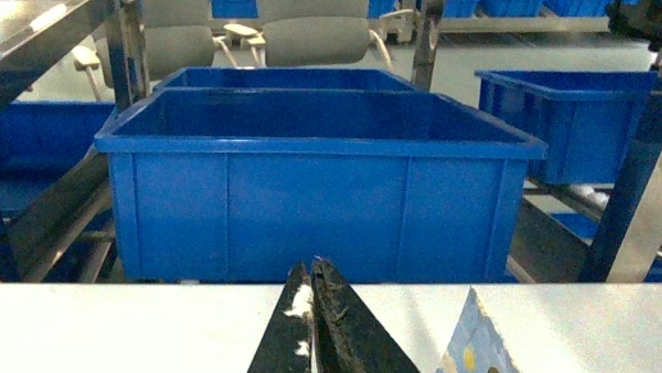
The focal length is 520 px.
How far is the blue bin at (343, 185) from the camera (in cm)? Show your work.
Real size ≈ 43.0 cm
Opposite edges: (112, 185), (521, 185)
Size in the image = 521 − 112 = 409 px
Depth = focal length × real size ÷ size in the image = 520 × 43.0 ÷ 409 = 54.7 cm
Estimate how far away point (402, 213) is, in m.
0.553
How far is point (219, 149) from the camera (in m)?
0.525
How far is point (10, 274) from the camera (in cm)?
53.9
